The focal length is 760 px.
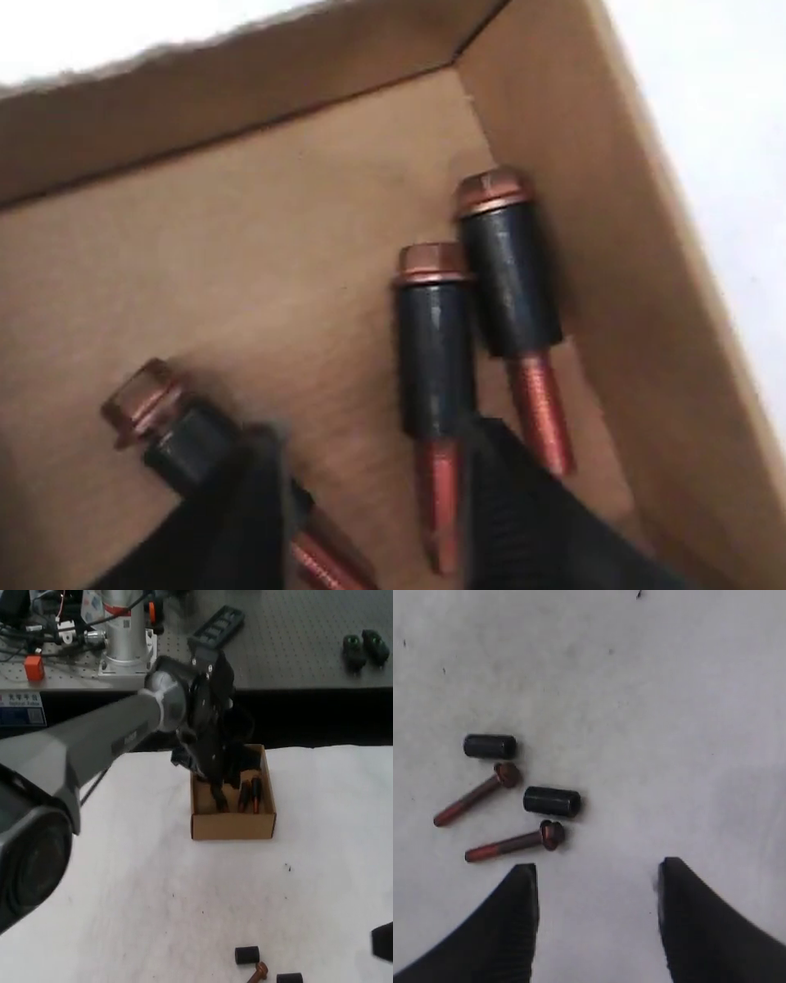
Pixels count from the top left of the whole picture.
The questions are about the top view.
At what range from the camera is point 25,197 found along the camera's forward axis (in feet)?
0.562

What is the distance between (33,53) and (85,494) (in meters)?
0.104

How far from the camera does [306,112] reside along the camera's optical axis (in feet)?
0.629

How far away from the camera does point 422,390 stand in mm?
177

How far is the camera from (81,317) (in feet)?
0.561

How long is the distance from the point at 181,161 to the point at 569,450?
4.59 inches

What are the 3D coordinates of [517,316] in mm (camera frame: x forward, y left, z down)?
(180, -29, 5)

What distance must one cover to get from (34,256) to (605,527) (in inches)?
5.46

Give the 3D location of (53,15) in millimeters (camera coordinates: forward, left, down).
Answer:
(182, 83, -69)

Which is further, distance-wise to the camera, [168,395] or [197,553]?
[168,395]

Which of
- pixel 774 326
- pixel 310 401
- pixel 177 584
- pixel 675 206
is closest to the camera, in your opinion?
pixel 177 584

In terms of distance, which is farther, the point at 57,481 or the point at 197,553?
the point at 57,481

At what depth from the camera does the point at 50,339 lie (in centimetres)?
16.9

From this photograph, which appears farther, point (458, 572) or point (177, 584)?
point (458, 572)

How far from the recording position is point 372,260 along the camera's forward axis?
191 millimetres

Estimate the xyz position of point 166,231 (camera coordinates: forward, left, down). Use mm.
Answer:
(179, 54, -15)

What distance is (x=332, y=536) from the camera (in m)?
0.179

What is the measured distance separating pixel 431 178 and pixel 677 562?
0.112 m

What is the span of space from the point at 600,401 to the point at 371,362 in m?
0.061

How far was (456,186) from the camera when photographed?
0.201m

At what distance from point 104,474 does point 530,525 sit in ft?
0.380

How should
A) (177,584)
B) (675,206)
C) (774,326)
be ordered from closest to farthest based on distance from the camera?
(177,584) < (675,206) < (774,326)

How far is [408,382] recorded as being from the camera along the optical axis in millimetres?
180
